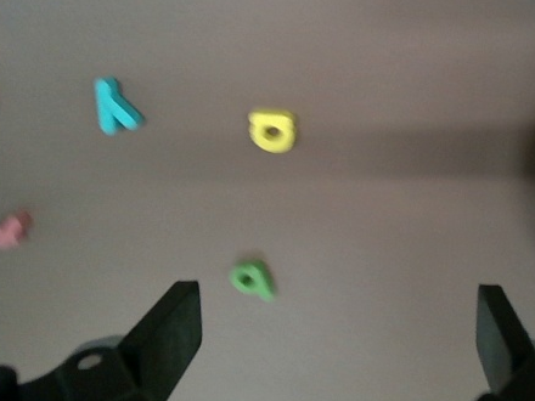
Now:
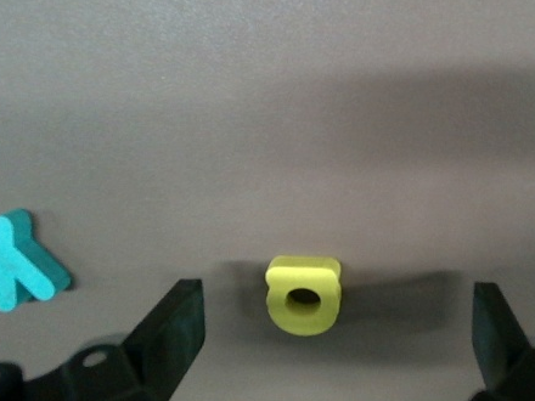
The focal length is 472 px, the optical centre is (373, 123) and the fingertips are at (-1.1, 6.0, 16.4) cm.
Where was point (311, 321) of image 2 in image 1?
[276, 144]
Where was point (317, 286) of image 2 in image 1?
[280, 126]
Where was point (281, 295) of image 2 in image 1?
[258, 128]
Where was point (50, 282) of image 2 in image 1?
[133, 119]
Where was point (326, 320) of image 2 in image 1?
[286, 145]
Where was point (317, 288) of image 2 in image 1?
[281, 127]
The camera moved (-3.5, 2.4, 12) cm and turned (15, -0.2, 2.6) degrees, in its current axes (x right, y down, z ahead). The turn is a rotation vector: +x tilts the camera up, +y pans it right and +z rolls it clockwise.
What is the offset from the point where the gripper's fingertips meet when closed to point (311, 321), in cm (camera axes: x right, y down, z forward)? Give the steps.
In image 1: (276, 144)
Lens distortion: small
Without the rotation = (276, 144) rotated by (-15, 0.2, -2.6) degrees = (277, 277)
Parallax in y = 277 - 321 = -44 px
Pixels from centre = 277 - 123 = 154 px
Depth = (focal length * move down - pixels from centre * move ahead) / parallax = (472 * 2.4 - 154 * 12) / (-44) = (1132.8 - 1848) / (-44) = -715.2 / (-44) = 16.3 cm
Right of the camera = (x - centre x) * depth / focal length = (311 - 373) * 16.3 / 472 = -2.1 cm
Down from the camera = (y - centre y) * depth / focal length = (321 - 123) * 16.3 / 472 = 6.8 cm
From the fingertips = (right, down, depth) - fingertips = (-2.1, 6.8, 16.3) - (-1.1, 6.0, 16.4) = (-1.0, 0.8, -0.1) cm
Between the fingers? yes
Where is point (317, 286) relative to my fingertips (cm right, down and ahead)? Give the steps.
In image 1: (280, 126)
Lens distortion: small
Without the rotation = (280, 126) rotated by (-15, 0.2, -2.6) degrees = (281, 257)
Parallax in x = 281 - 317 = -36 px
Pixels from centre = 281 - 373 = -92 px
Depth = (focal length * move right - pixels from centre * move ahead) / parallax = (472 * (-3.5) - (-92) * 12) / (-36) = (-1652 - (-1104)) / (-36) = -548 / (-36) = 15.2 cm
Right of the camera = (x - centre x) * depth / focal length = (317 - 373) * 15.2 / 472 = -1.8 cm
Down from the camera = (y - centre y) * depth / focal length = (286 - 123) * 15.2 / 472 = 5.2 cm
From the fingertips = (right, down, depth) - fingertips = (-1.8, 5.2, 15.2) - (-1.1, 6.0, 16.4) = (-0.7, -0.8, -1.2) cm
Between the fingers? yes
